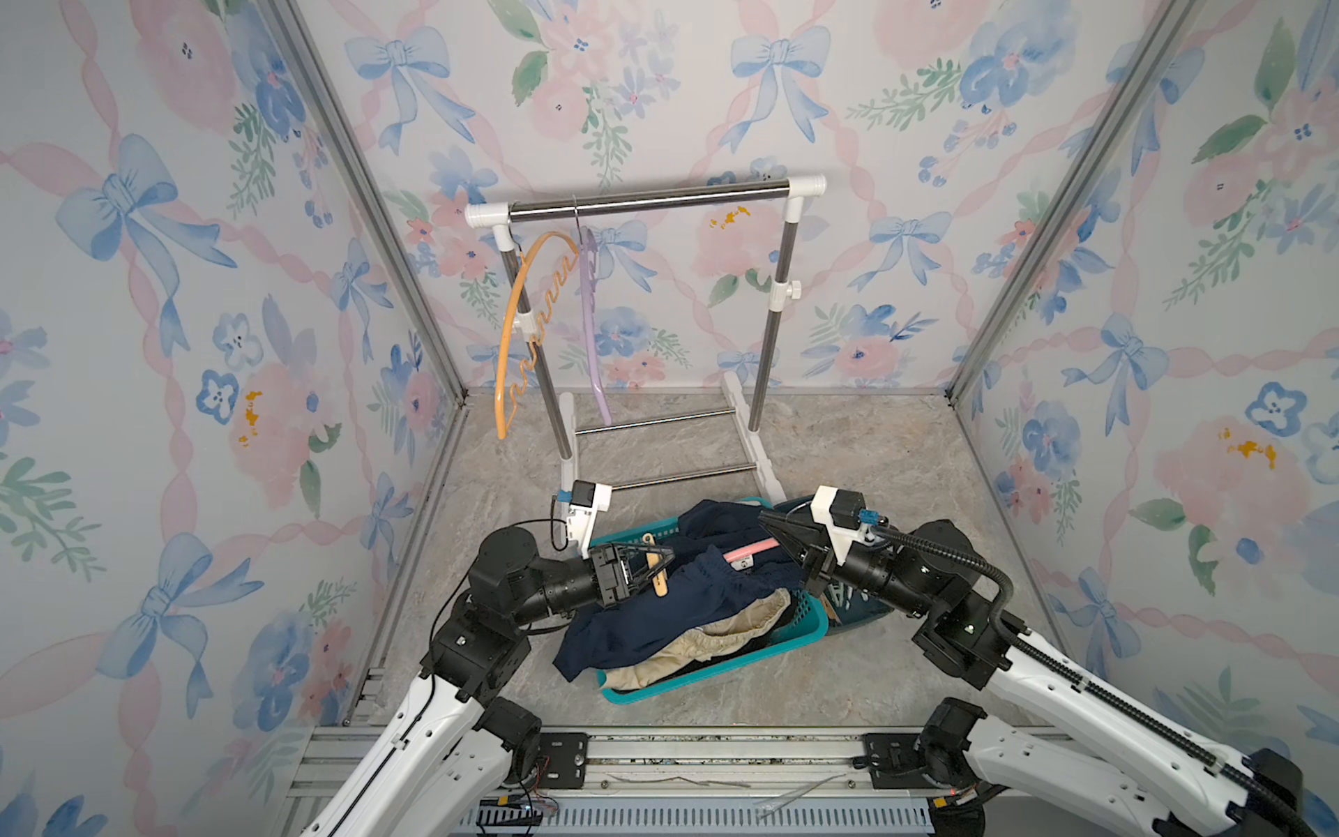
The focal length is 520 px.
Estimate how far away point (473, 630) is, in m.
0.541
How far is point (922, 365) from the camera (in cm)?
121.7
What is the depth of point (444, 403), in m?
1.236
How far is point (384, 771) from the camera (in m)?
0.451
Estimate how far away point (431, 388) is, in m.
1.168
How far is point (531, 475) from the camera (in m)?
1.085
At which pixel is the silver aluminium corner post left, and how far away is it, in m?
(402, 257), 0.978 m
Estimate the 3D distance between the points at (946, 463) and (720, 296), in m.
0.596
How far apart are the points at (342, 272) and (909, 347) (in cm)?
112.3
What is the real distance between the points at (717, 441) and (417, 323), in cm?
67.5
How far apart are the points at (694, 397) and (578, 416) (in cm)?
27.3
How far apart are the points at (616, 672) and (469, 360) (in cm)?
80.8
